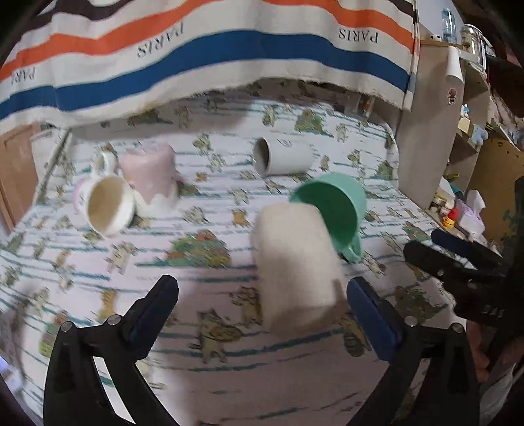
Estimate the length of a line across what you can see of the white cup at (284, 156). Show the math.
Physical size ≈ 13.1 cm
Endpoints: (253, 158), (313, 155)
Apparent size = √((313 − 253)² + (158 − 155)²) = 60 px
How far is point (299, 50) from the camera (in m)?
0.296
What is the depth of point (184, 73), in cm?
25.6
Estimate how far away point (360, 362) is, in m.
0.132
